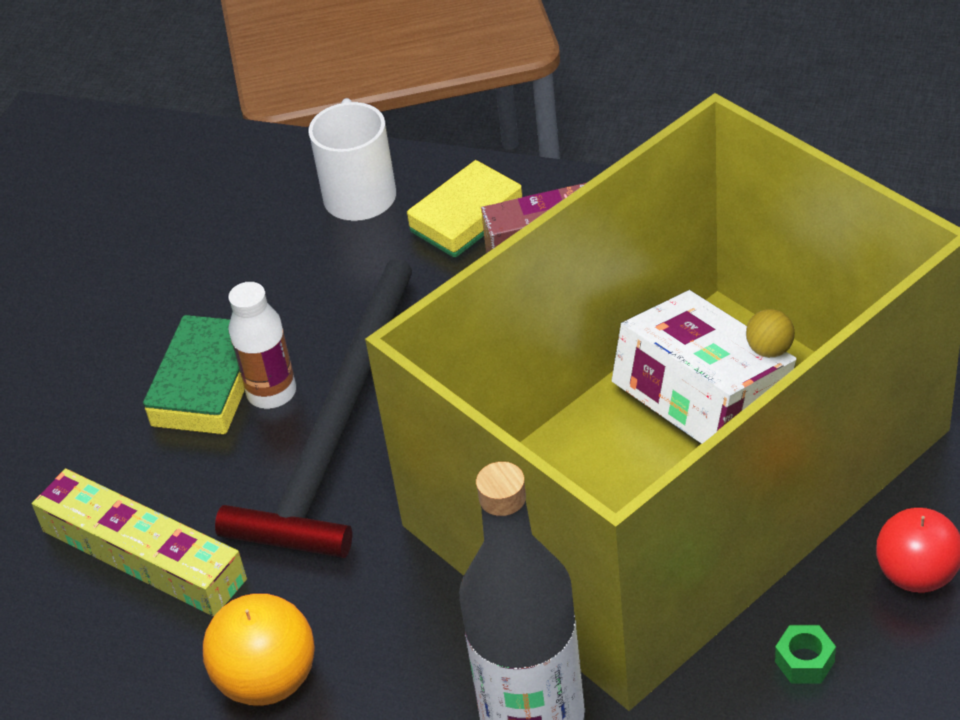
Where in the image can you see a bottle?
(518,612)

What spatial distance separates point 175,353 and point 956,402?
0.677m

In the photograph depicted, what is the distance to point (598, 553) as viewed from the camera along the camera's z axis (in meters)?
1.317

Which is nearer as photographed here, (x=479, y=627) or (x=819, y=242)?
(x=479, y=627)

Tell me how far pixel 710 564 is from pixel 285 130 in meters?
0.762

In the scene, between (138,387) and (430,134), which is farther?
(430,134)

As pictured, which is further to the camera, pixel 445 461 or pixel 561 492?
pixel 445 461

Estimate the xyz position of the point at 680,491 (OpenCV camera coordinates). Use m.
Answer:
(0.137, 0.090, 1.312)

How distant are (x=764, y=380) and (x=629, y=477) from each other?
13.7cm

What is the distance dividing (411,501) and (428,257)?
339 mm

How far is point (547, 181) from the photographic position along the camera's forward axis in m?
1.856

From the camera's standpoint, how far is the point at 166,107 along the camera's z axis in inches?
131.61

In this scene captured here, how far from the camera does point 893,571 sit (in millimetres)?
1454

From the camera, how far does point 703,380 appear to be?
1.546 meters

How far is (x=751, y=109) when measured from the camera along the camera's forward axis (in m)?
3.186

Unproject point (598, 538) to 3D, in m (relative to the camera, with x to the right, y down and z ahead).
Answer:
(0.081, 0.122, 1.304)

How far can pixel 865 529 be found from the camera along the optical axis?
1.527 meters

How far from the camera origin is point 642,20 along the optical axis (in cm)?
338.4
